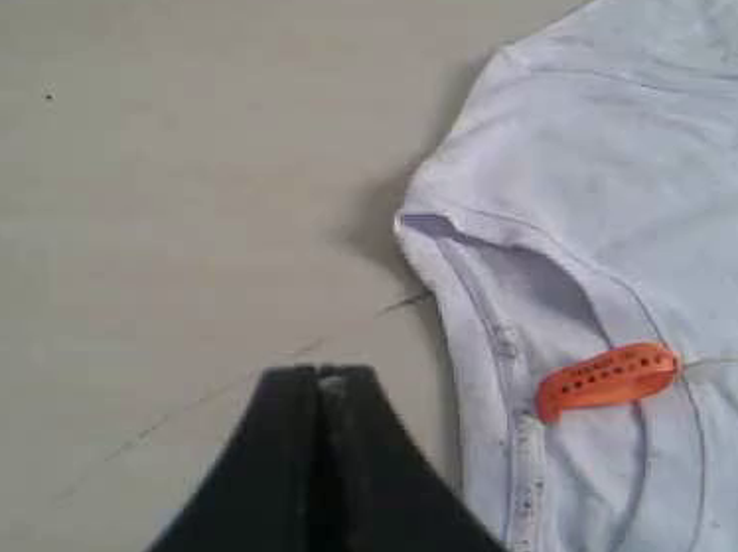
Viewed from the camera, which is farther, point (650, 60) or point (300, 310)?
point (650, 60)

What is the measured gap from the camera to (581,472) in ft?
1.069

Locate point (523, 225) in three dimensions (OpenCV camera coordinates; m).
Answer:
(0.065, -0.022, 0.417)

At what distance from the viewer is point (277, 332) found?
0.377 meters

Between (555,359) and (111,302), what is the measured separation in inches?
6.86

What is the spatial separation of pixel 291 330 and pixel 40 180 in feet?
0.532

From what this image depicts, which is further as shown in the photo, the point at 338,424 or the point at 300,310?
the point at 300,310

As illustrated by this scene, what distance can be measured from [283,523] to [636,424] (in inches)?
10.90

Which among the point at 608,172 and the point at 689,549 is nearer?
the point at 689,549

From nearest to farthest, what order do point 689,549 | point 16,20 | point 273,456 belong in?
point 273,456 < point 689,549 < point 16,20

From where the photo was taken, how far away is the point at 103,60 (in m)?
0.544

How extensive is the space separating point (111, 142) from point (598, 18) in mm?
294

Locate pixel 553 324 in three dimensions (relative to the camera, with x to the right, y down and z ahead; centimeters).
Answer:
(7.0, 1.8, 37.9)

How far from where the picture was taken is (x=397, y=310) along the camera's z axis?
1.267 feet

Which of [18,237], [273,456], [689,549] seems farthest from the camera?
[18,237]

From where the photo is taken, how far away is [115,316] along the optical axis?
15.10 inches

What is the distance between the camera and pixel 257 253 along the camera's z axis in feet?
1.353

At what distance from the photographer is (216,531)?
82 mm

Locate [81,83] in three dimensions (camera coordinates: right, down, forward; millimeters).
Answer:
(-159, -106, 522)

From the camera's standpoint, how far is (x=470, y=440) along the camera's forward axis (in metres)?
0.336

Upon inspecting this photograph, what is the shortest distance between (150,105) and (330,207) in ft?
0.437

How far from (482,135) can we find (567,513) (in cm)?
20.9

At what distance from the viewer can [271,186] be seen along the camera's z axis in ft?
1.473
